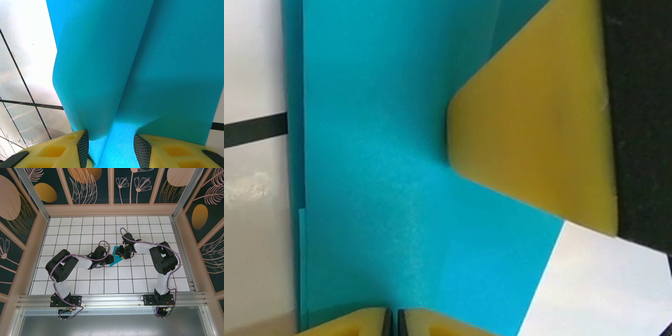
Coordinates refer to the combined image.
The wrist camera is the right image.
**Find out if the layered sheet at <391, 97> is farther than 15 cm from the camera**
No

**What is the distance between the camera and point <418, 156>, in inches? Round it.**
That's 4 in.

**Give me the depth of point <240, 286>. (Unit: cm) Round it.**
That's 8 cm.

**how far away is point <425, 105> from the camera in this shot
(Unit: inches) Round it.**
Around 4 in.

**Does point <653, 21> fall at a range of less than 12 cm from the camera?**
Yes

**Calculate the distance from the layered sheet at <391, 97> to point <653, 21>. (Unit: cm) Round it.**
Estimated: 5 cm.

